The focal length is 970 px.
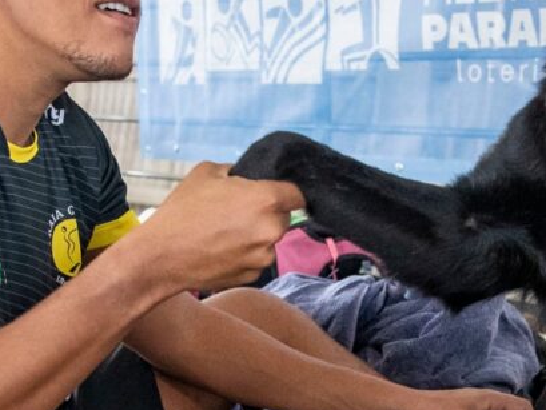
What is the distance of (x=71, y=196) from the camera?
1576 millimetres

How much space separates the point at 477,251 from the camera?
56.6 inches

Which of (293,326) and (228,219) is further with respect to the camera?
(293,326)

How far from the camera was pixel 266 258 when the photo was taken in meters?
1.30

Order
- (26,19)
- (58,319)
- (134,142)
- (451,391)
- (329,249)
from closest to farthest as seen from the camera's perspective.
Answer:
(58,319) → (26,19) → (451,391) → (329,249) → (134,142)

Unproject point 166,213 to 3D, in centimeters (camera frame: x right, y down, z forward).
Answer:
(-13, 1, 124)

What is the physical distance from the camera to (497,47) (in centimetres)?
267

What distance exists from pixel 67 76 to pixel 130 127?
5967 millimetres

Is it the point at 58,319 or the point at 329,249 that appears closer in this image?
the point at 58,319

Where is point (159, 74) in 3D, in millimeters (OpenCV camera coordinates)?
(-437, -509, 3847)

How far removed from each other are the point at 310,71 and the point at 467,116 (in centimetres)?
65

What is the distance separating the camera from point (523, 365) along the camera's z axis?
2277 millimetres

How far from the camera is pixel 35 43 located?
1.44 metres

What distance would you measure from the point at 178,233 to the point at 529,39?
1667mm

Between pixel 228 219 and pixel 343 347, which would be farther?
pixel 343 347

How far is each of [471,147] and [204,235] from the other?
1653mm

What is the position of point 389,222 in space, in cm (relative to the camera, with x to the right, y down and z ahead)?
(17, 3, 144)

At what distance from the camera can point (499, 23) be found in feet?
8.75

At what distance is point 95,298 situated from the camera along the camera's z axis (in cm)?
118

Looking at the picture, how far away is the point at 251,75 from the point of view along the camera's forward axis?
11.2ft

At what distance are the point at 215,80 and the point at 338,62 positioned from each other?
25.3 inches

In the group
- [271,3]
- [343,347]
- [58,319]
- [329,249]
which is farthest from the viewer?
[271,3]

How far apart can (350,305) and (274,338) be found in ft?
1.84
